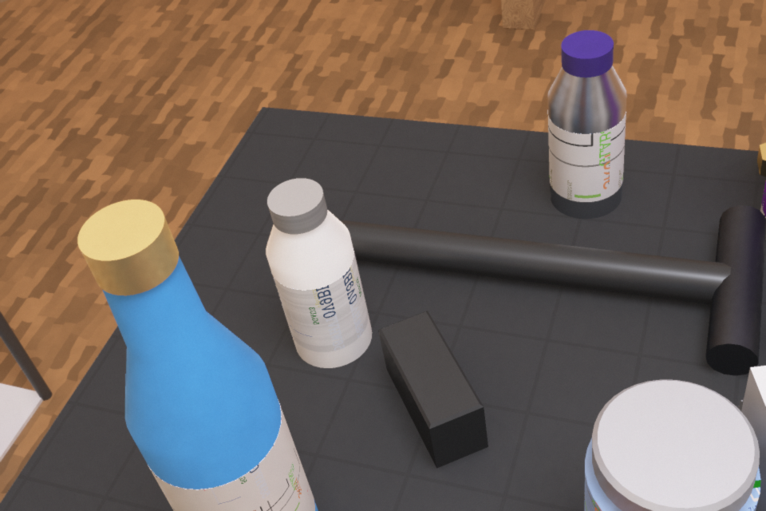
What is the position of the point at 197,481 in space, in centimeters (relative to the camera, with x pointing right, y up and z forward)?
(-7.4, -9.0, 38.0)

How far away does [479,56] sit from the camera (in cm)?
223.1

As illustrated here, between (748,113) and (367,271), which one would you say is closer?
(367,271)

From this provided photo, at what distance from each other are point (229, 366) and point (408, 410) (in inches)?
7.41

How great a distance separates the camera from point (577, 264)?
56.7 cm

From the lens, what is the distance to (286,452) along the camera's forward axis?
16.09 inches

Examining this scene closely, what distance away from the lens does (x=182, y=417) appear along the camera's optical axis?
0.36 m

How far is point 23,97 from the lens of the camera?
238.9cm

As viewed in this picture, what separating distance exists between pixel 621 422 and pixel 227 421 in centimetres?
15.2

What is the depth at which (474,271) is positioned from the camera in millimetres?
592

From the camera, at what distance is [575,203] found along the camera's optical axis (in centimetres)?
61.9

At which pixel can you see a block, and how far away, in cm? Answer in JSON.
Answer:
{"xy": [434, 389], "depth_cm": 49.7}

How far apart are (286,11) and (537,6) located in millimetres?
665

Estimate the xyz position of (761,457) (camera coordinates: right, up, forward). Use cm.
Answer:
(15.1, -8.1, 38.2)

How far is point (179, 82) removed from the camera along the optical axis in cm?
233.4

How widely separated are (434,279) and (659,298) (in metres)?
0.14

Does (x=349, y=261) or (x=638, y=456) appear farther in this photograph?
(x=349, y=261)

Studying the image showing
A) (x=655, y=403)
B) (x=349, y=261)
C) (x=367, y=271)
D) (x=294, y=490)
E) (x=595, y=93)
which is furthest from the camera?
(x=367, y=271)
